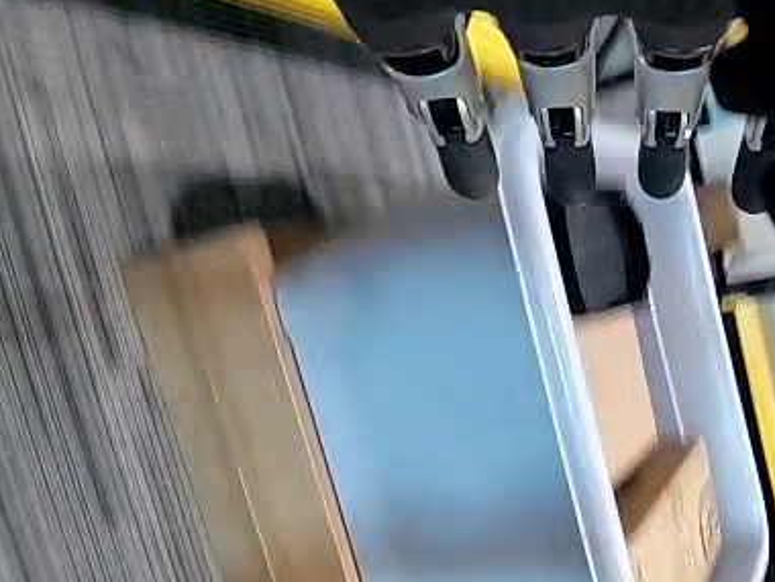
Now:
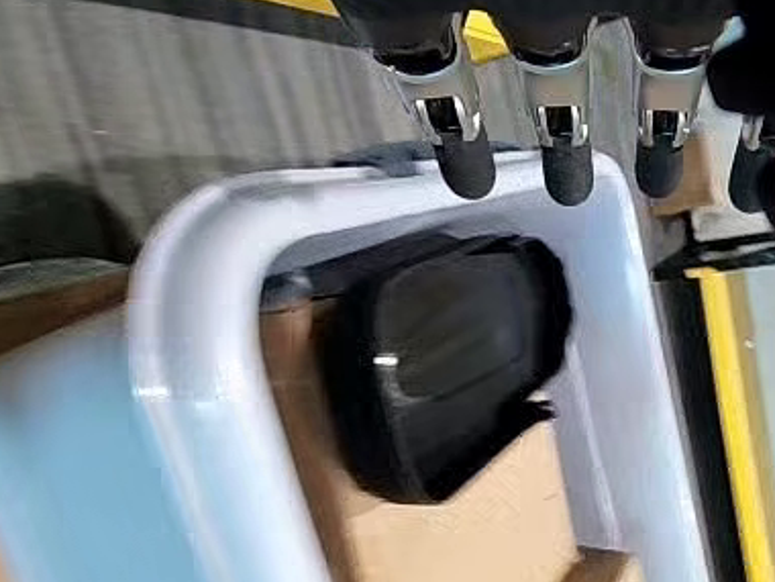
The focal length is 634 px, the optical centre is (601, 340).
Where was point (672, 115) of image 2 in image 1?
on the gripper
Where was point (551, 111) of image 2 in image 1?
on the gripper
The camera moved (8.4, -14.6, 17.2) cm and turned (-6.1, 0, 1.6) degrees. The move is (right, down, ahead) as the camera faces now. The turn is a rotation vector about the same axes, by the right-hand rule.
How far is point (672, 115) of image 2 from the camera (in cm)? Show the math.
In image 1: it moves with the camera, so can't triangulate
Depth ≈ 16.3 cm
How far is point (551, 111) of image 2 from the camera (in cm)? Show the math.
In image 1: it moves with the camera, so can't triangulate
Depth ≈ 16.4 cm
